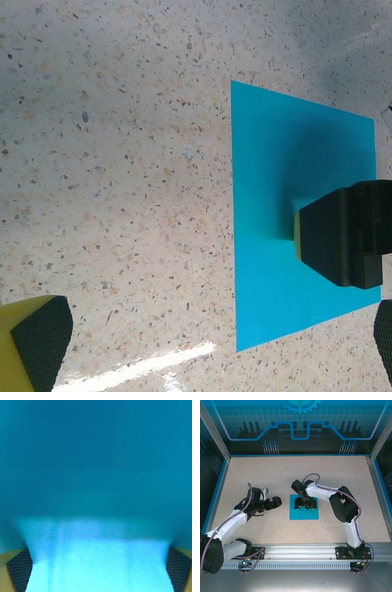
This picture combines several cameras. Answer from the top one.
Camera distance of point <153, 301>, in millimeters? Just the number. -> 187
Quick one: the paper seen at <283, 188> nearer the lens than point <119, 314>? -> nope
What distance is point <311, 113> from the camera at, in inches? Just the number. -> 11
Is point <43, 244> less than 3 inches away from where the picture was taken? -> nope
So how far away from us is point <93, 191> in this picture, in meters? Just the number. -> 0.17
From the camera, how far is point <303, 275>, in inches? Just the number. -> 10
